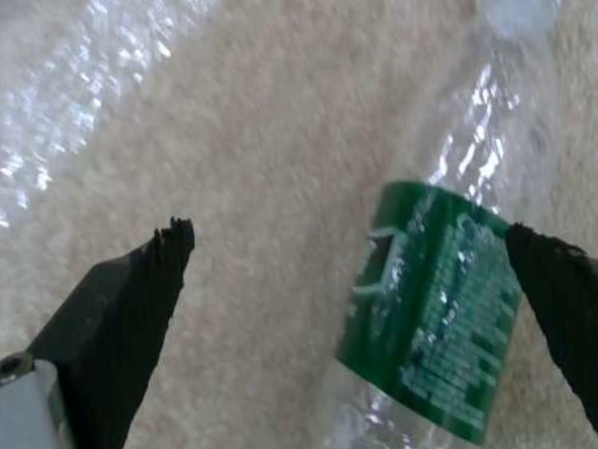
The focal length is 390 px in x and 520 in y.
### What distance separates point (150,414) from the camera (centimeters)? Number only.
19.1

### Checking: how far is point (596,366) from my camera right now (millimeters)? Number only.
84

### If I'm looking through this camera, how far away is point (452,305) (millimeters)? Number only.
121

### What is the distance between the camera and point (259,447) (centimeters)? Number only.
18.2

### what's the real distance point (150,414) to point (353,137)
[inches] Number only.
5.5

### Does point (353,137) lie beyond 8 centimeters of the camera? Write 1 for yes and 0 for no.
1

